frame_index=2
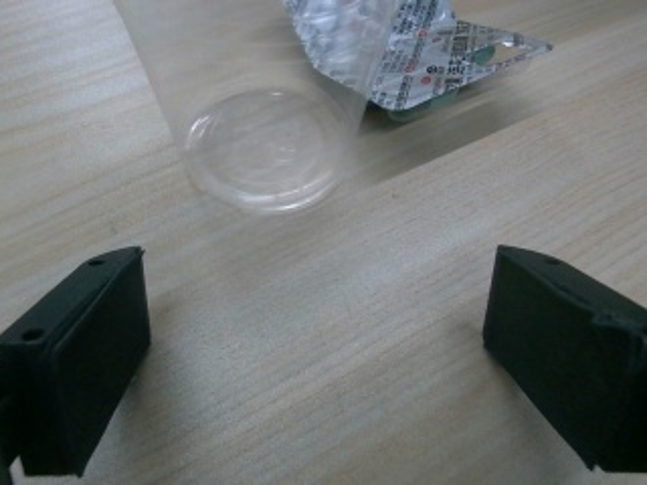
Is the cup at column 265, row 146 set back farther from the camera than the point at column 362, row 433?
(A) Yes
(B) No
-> (A) Yes
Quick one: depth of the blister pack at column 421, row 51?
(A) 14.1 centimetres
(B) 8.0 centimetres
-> (A) 14.1 centimetres
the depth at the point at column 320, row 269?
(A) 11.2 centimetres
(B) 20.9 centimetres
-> (A) 11.2 centimetres
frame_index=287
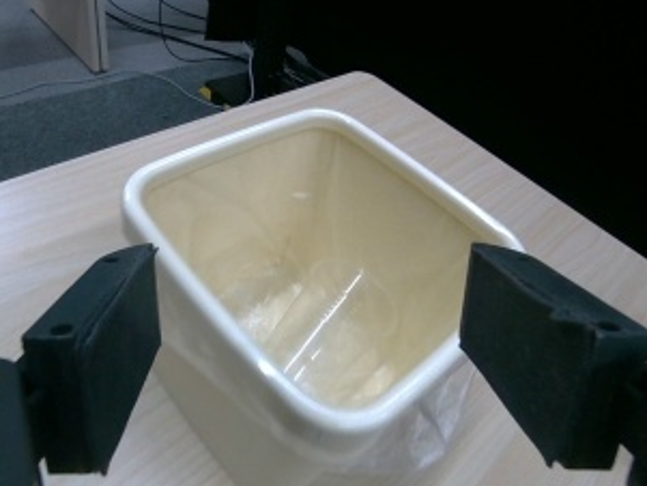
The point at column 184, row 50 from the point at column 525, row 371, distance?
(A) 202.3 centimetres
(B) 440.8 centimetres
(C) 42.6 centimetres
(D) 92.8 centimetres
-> (A) 202.3 centimetres
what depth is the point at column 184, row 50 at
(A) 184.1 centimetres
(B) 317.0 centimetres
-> (A) 184.1 centimetres
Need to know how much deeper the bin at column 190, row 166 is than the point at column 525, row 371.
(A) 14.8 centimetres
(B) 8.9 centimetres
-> (A) 14.8 centimetres
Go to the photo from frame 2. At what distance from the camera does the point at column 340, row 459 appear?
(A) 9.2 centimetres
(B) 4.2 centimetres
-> (A) 9.2 centimetres
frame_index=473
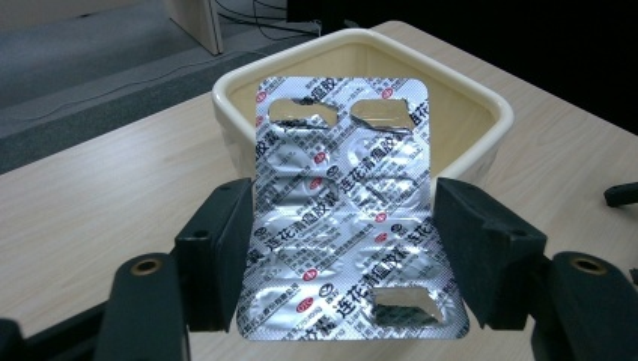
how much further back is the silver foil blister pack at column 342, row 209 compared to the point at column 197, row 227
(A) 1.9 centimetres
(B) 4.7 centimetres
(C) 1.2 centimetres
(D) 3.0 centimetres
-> (D) 3.0 centimetres
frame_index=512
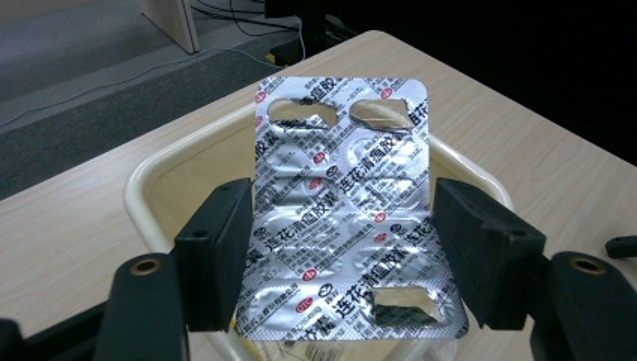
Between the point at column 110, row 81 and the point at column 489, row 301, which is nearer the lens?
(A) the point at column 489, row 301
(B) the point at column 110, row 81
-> (A) the point at column 489, row 301
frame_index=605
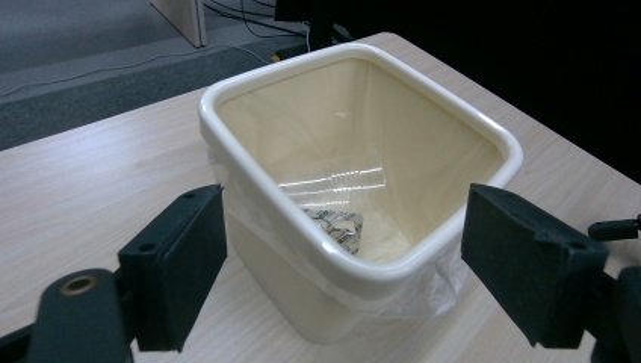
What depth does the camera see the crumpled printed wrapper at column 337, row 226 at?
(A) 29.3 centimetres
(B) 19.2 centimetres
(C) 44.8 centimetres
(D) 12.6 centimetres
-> (A) 29.3 centimetres
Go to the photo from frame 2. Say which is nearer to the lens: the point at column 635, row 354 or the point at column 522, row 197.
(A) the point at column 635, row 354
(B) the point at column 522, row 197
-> (A) the point at column 635, row 354
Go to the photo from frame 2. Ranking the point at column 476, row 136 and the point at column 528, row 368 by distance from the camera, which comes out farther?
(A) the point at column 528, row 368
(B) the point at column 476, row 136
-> (B) the point at column 476, row 136
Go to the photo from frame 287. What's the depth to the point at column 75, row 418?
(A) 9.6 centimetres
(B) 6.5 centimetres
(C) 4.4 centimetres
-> (B) 6.5 centimetres
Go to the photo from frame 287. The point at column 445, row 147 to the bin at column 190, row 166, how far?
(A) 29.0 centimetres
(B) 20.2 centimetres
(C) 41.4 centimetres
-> (C) 41.4 centimetres
